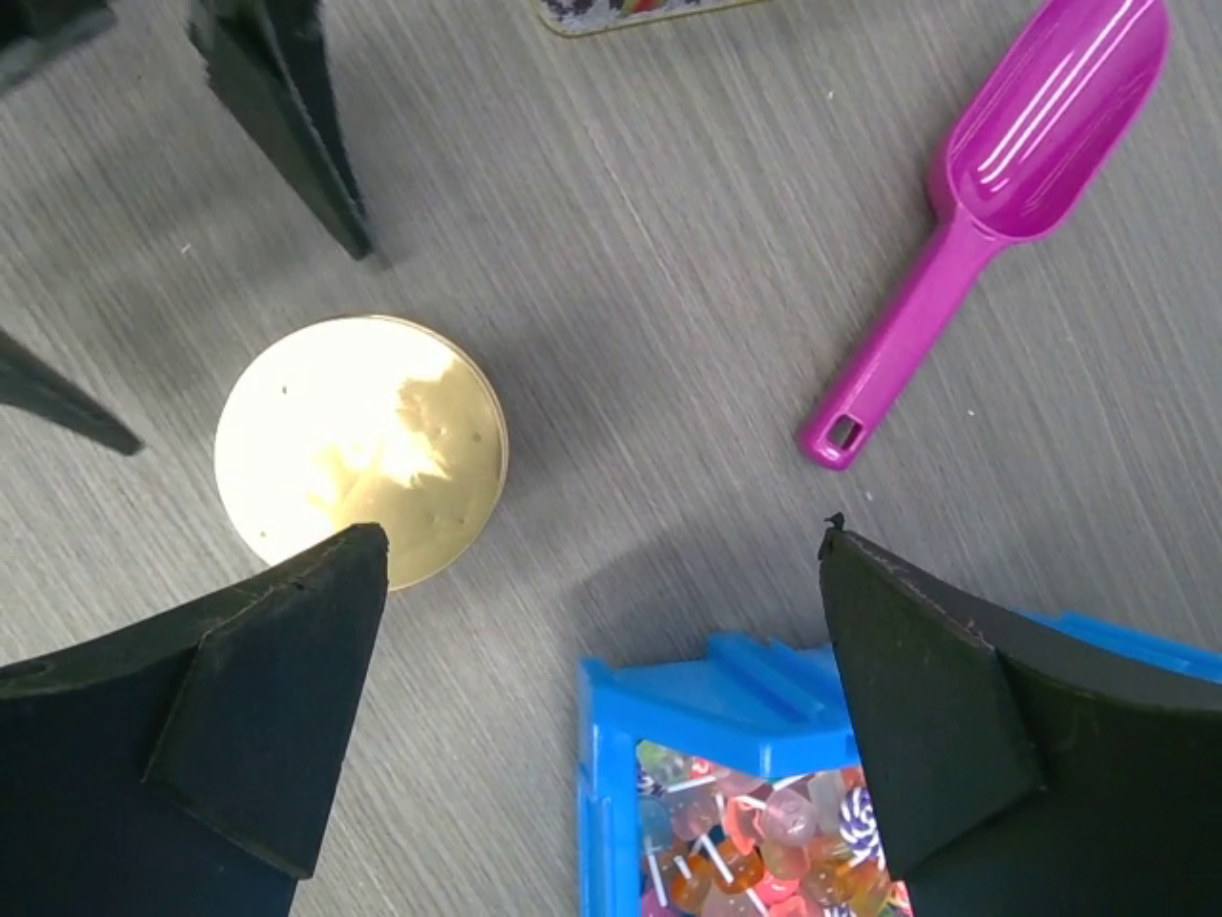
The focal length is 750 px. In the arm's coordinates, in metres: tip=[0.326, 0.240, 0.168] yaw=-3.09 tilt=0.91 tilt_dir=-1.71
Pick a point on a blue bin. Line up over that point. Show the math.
Blue bin: pixel (757, 707)
Going straight down, the gripper lands at: (515, 509)
Error right in the picture ≈ 0.067 m
Error up in the picture ≈ -0.059 m
Picture right, in the arm's axes = (cos(yaw), sin(yaw)) = (cos(-3.09), sin(-3.09)) = (-0.999, -0.052)
Picture up, in the arm's axes = (-sin(yaw), cos(yaw)) = (0.052, -0.999)
Move = error right * picture right + error up * picture up = 0.067 * (-0.999, -0.052) + (-0.059) * (0.052, -0.999) = (-0.070, 0.055) m
Target = tip + move = (0.326, 0.240) + (-0.070, 0.055) = (0.256, 0.295) m
Length of the move = sqrt((-0.070)^2 + 0.055^2) = 0.089 m
Already lined up (within 0.02 m)? 0.089 >= 0.02, so no
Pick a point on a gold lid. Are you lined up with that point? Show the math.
Gold lid: pixel (363, 419)
Going straight down, the gripper lands at: (515, 509)
Error right in the picture ≈ -0.053 m
Error up in the picture ≈ 0.030 m
Picture right, in the arm's axes = (cos(yaw), sin(yaw)) = (cos(-3.09), sin(-3.09)) = (-0.999, -0.052)
Picture up, in the arm's axes = (-sin(yaw), cos(yaw)) = (0.052, -0.999)
Move = error right * picture right + error up * picture up = -0.053 * (-0.999, -0.052) + 0.030 * (0.052, -0.999) = (0.055, -0.027) m
Target = tip + move = (0.326, 0.240) + (0.055, -0.027) = (0.381, 0.213) m
Length of the move = sqrt(0.055^2 + (-0.027)^2) = 0.061 m
Lined up (within 0.02 m)? 0.061 >= 0.02, so no
